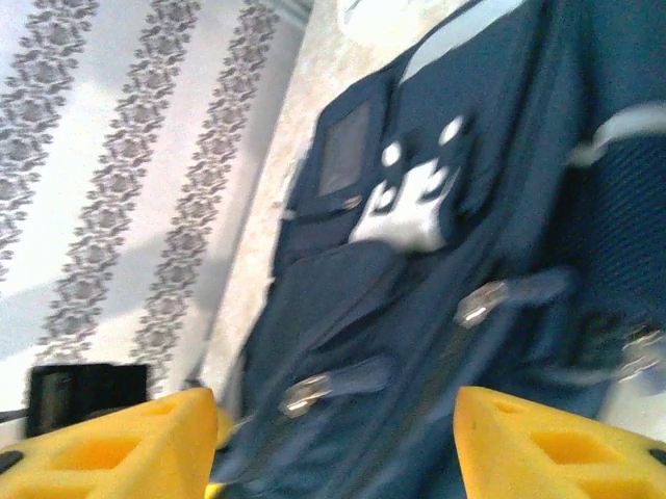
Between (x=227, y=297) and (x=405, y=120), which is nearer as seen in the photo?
(x=405, y=120)

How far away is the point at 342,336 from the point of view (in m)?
0.182

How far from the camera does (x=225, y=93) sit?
0.728 m

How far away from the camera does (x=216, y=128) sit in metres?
0.727

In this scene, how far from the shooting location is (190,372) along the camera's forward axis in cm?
75.4

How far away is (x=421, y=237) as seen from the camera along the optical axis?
0.220 metres

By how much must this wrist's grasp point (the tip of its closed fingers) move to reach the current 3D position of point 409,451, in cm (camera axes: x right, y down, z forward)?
(3.0, 4.5, 7.2)

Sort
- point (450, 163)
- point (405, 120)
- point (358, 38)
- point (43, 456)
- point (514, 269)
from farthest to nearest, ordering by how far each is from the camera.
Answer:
point (358, 38)
point (405, 120)
point (450, 163)
point (514, 269)
point (43, 456)

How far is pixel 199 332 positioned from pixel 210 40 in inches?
20.42

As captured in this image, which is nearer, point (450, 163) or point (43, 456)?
point (43, 456)

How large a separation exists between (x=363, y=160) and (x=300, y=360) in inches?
8.42

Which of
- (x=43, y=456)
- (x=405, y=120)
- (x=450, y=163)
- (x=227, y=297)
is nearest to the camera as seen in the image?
(x=43, y=456)

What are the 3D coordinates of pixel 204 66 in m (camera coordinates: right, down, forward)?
(-0.223, -0.326, 0.704)

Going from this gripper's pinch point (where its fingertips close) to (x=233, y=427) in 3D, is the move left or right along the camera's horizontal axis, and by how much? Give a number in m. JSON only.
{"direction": "left", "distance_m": 0.051}

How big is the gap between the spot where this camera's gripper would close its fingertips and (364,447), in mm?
87

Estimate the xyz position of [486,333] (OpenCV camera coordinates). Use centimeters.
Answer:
(6.4, 3.3, 17.2)

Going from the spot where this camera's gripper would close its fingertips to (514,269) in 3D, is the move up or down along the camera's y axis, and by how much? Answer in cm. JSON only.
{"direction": "up", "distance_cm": 2.8}

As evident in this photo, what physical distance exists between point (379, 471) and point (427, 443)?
23 millimetres

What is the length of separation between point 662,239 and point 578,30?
4.92 inches

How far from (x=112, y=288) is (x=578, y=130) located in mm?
684

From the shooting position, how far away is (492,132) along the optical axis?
216mm

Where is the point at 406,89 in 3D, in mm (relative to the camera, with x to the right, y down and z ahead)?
(56, -126, 313)

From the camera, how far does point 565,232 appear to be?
0.589 ft

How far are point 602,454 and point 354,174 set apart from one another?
31.1 centimetres

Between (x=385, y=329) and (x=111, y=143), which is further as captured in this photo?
(x=111, y=143)

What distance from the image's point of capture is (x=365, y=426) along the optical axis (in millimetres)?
167

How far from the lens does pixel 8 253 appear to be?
58.8 cm
